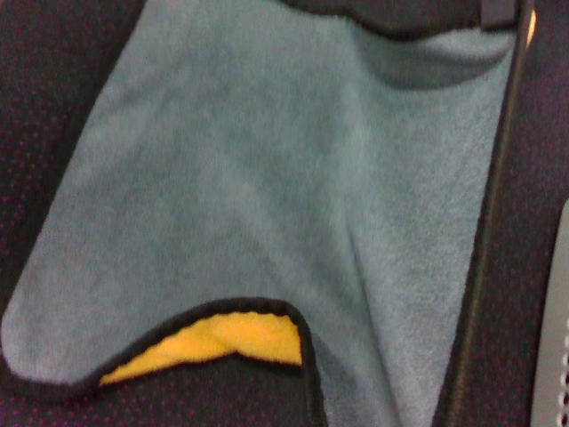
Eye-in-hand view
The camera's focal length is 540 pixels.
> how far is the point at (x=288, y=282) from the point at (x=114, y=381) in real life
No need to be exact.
Around 9 cm
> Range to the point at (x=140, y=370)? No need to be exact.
Around 24 cm
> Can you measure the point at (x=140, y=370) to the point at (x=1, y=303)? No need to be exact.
Around 7 cm
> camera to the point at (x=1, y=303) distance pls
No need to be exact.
Around 23 cm
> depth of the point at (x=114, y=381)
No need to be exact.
Around 23 cm
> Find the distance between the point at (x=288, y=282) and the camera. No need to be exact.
Around 26 cm
